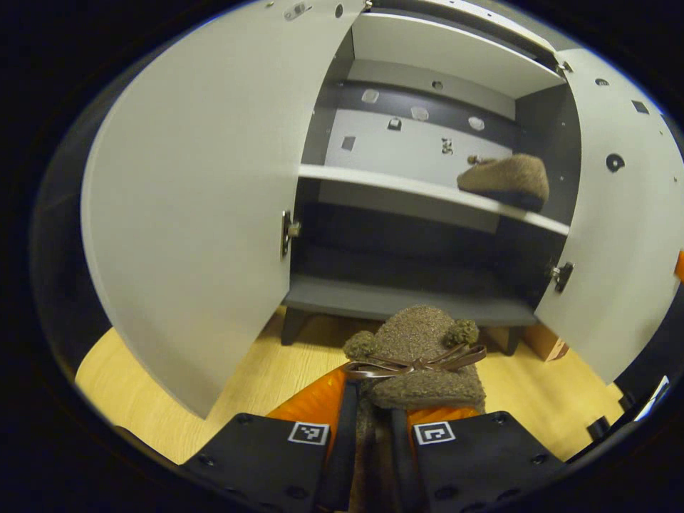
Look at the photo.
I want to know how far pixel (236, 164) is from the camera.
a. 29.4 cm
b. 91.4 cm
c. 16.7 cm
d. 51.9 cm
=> c
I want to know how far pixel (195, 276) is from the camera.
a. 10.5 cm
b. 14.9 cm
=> b
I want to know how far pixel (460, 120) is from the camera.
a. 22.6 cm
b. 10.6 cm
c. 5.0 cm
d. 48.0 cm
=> d
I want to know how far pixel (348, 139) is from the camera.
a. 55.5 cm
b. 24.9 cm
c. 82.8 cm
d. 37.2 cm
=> a
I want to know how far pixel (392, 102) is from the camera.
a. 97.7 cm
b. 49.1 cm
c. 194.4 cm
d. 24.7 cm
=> b
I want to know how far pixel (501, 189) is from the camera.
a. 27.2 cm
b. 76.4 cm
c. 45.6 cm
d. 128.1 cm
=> a
